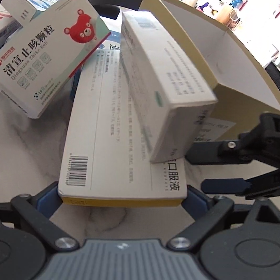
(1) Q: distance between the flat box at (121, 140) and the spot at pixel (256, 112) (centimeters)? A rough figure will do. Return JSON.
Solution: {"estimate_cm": 19}
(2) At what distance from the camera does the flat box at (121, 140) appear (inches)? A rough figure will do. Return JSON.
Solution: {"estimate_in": 6}
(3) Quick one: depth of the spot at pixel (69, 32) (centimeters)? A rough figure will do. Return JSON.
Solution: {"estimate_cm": 18}
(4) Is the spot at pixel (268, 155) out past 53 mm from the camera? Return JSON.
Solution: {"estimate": true}
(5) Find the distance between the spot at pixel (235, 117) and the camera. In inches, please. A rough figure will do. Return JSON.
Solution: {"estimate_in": 9}
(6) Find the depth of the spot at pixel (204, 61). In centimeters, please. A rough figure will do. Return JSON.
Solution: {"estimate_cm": 19}
